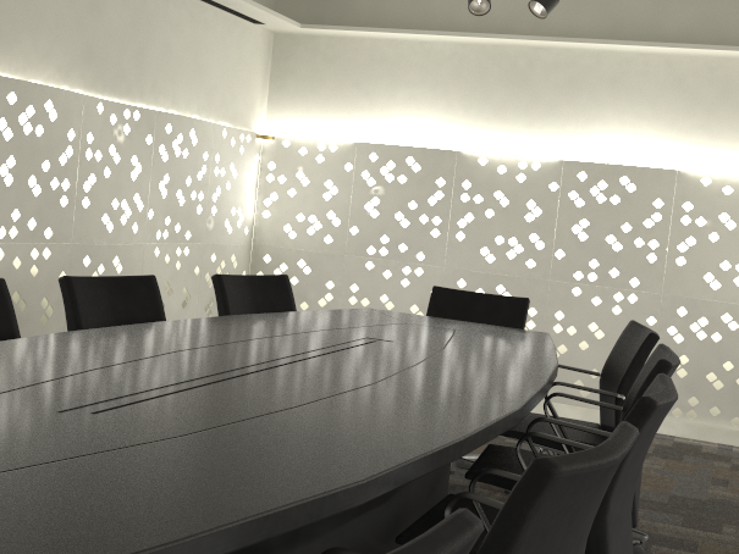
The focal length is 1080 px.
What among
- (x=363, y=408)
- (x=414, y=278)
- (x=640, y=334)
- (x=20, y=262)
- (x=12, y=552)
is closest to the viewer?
(x=12, y=552)

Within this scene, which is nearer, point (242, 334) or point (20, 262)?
point (242, 334)

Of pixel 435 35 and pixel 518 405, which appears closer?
pixel 518 405

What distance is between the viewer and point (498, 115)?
6.05m

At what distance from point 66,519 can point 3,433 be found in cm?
44

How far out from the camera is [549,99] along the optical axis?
5.96 m

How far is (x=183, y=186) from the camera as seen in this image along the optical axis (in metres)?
5.61

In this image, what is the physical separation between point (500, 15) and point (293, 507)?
496 cm

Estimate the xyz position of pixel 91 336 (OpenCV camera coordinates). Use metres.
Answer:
(-0.72, 0.15, 2.81)

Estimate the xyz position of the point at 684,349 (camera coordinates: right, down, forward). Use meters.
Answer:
(1.64, 0.38, 5.61)

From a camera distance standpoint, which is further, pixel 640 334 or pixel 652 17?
pixel 652 17

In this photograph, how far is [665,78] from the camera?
5742 millimetres

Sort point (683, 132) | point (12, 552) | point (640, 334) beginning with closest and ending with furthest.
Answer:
1. point (12, 552)
2. point (640, 334)
3. point (683, 132)

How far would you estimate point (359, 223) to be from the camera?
6.21m

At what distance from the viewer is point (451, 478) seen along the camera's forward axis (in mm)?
4365

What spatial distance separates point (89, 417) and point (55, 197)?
2931 millimetres

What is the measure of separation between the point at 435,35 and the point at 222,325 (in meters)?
3.13

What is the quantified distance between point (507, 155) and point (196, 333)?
127 inches

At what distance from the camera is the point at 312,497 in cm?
153

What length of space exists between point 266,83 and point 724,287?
9.49 ft

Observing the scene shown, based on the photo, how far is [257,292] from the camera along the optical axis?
415 centimetres

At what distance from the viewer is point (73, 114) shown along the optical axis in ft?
15.3

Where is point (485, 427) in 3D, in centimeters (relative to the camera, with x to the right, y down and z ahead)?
(23, 30, 216)
